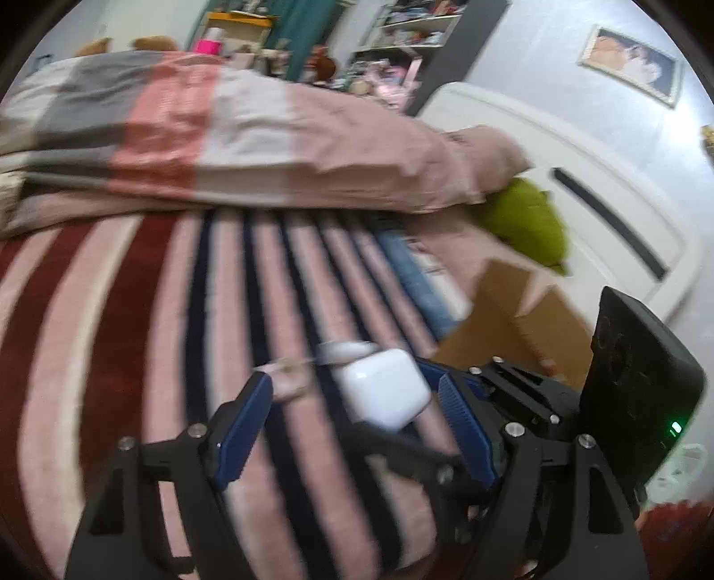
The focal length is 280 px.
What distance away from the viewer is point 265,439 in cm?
21.1

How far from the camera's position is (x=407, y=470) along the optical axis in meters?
0.108

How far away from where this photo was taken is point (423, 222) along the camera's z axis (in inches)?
25.40

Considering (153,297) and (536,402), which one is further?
(153,297)

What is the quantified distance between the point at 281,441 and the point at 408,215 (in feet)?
1.990

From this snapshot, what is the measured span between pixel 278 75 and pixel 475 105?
6.029 feet

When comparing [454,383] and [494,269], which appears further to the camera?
[494,269]

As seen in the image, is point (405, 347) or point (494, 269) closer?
point (494, 269)

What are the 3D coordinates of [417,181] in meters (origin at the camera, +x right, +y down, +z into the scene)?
(0.133, -0.263, 0.549)

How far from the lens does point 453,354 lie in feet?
0.973

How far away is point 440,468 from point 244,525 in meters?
0.163

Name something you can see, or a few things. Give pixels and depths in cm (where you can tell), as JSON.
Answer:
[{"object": "white headboard", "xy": [602, 188]}, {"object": "brown cardboard box", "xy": [520, 321]}, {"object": "green cushion", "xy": [527, 219], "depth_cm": 62.3}]

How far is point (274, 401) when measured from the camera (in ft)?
0.794

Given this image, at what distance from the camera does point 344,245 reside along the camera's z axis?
1.661ft

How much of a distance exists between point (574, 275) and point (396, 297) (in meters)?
0.639

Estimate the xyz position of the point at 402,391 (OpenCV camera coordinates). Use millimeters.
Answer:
(27, 51, 149)

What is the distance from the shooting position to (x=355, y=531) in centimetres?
17.5

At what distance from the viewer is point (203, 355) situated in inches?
9.35
